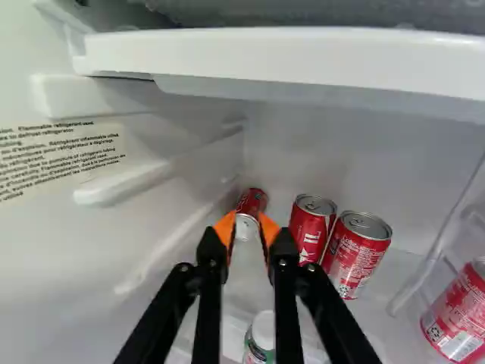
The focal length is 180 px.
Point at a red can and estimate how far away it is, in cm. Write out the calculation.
Position in the image: (314, 212)
Edges: (288, 224), (327, 236)
Span in pixels = sqrt((327 - 288)^2 + (236 - 224)^2) = 41 px
Actual span ≈ 5.1 cm
Depth = focal length * actual span / span in pixels = 180 * 5.1 / 41 = 22.4 cm
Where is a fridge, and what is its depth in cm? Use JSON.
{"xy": [147, 110], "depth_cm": 13.6}
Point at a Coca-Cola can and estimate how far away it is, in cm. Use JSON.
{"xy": [359, 242], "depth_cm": 19.5}
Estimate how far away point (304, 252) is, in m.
0.244
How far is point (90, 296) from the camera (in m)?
0.122
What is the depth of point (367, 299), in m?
0.263
